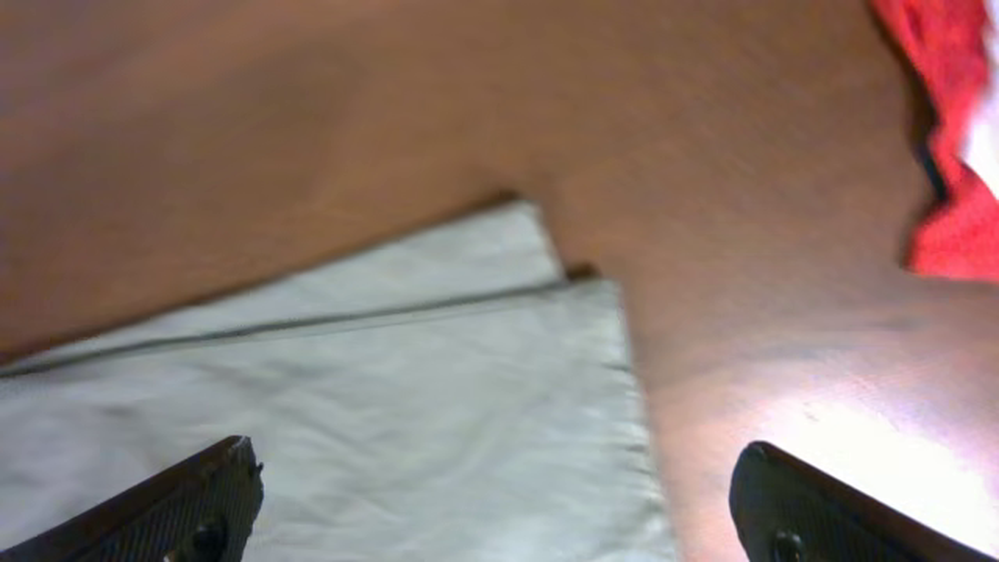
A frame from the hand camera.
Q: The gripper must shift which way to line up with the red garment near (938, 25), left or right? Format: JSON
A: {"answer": "right"}
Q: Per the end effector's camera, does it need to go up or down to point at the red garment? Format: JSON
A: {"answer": "up"}
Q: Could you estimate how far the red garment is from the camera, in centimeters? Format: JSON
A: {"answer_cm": 26}
